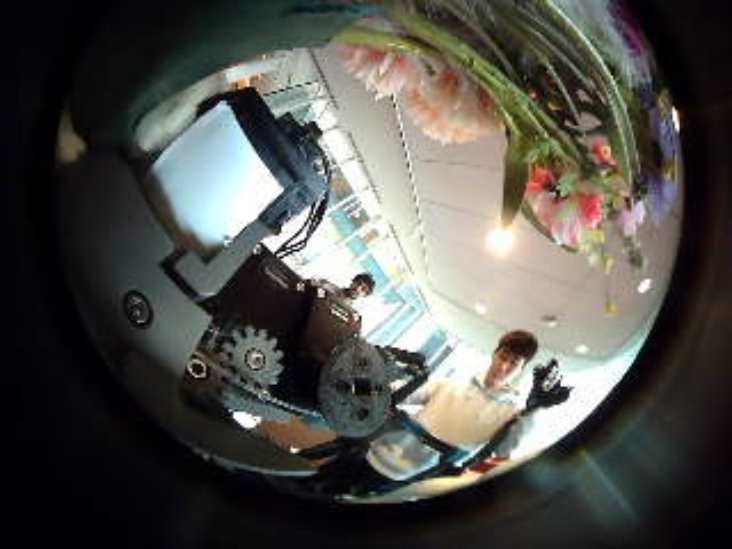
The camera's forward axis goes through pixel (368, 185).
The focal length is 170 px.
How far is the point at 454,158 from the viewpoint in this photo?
1612mm

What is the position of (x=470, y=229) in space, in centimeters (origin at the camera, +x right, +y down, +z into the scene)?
(119.5, 52.1, 183.4)

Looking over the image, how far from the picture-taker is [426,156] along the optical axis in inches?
74.10

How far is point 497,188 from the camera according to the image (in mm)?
1356

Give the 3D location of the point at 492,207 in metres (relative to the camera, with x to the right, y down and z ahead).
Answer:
(1.218, 0.208, 1.467)

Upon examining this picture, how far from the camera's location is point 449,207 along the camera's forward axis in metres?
1.95

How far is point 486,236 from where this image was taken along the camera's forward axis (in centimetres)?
167.7

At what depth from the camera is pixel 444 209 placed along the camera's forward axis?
6.691 ft

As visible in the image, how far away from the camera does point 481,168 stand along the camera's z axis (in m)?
1.41

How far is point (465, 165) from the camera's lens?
5.063 feet

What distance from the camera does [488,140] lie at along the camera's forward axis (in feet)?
4.08
